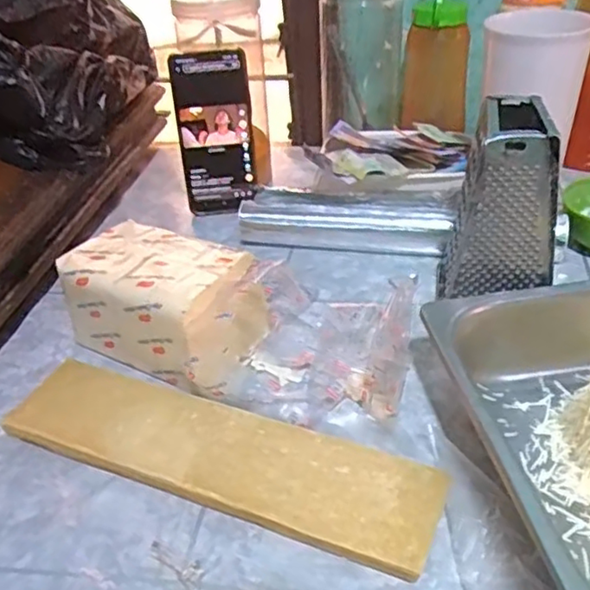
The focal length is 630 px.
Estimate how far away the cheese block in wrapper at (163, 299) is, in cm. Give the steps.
Opposite edges: (56, 268), (268, 329)
True size across the line of sight ≈ 17.1 cm
Size in the image = √((268 − 56)² + (329 − 268)²) = 221 px
Depth = focal length × true size ÷ size in the image = 630 × 17.1 ÷ 221 = 48.7 cm
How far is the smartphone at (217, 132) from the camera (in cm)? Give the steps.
Opposite edges: (205, 50), (225, 212)
True size across the line of sight ≈ 16.9 cm
Size in the image = √((225 − 205)² + (212 − 50)²) = 163 px
Depth = focal length × true size ÷ size in the image = 630 × 16.9 ÷ 163 = 65.3 cm
